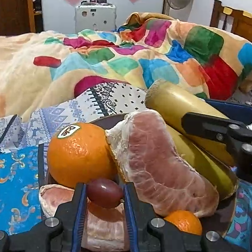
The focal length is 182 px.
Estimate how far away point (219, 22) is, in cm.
108.5
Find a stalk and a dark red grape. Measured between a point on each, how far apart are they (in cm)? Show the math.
Stalk: at (177, 105), depth ≈ 14.6 cm
Dark red grape: at (105, 196), depth ≈ 10.8 cm
Difference in the image plane ≈ 8.9 cm
Depth difference = 14.6 − 10.8 = 3.8 cm
Distance = √(difference in the image plane² + depth difference²) = √(8.9² + 3.8²) = 9.7 cm
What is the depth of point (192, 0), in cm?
124.6
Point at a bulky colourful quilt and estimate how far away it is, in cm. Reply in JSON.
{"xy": [76, 70], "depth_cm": 37.4}
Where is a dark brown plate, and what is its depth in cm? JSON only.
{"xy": [223, 219], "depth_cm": 12.9}
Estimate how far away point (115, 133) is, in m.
0.132
